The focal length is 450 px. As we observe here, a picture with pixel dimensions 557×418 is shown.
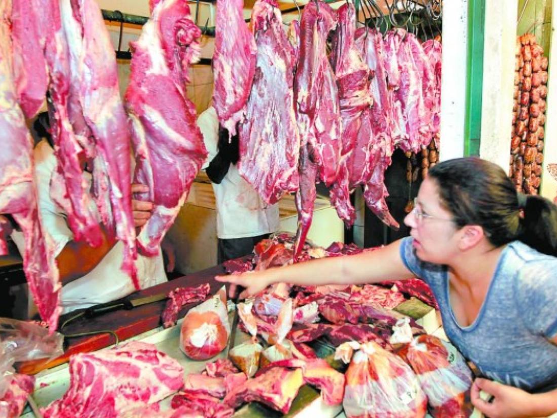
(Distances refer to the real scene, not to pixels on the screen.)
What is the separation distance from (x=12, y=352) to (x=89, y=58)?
1.29 m

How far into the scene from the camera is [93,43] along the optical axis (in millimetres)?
1654

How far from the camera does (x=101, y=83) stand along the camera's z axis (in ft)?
5.49

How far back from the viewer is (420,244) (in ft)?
5.93

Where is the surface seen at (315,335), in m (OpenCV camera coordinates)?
(0.18, 0.62, 2.23)

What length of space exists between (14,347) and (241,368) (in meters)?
1.00

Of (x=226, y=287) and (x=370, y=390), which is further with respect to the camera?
(x=226, y=287)

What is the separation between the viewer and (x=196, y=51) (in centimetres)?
194

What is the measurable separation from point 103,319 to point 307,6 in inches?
79.4

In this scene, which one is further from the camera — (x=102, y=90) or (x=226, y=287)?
(x=226, y=287)

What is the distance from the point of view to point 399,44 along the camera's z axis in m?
3.42

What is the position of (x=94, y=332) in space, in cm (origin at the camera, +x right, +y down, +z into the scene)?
(-91, 61, 225)

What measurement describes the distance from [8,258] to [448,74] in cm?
407

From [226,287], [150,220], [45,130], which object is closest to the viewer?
[150,220]

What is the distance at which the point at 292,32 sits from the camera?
256cm

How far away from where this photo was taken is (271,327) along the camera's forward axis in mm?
2289

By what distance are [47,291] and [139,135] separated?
0.69m

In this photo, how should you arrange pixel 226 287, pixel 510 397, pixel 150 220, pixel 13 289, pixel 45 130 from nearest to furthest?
1. pixel 510 397
2. pixel 150 220
3. pixel 45 130
4. pixel 226 287
5. pixel 13 289

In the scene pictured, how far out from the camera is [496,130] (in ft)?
7.67

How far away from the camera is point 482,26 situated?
231cm

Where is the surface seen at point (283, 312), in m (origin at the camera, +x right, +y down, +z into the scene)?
(0.02, 0.51, 2.25)

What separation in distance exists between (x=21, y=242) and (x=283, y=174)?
5.29 ft

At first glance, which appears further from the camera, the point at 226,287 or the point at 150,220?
the point at 226,287
